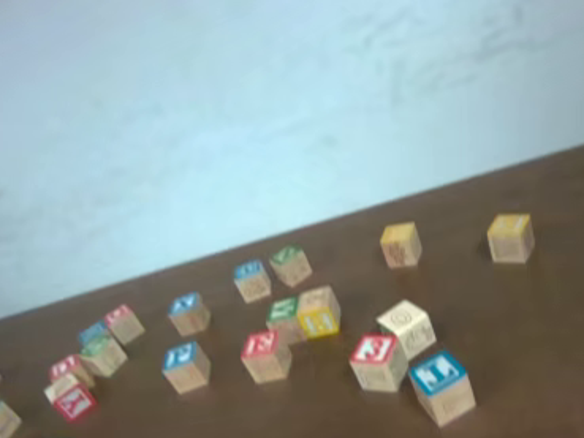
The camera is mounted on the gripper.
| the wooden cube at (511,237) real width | 3.8 cm. |
